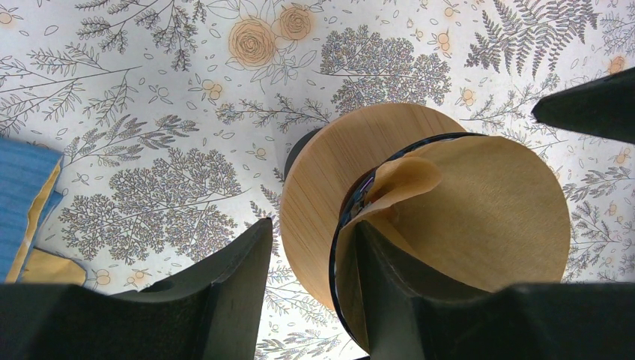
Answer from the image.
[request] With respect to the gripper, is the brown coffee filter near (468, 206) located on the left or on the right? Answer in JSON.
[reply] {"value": "right"}
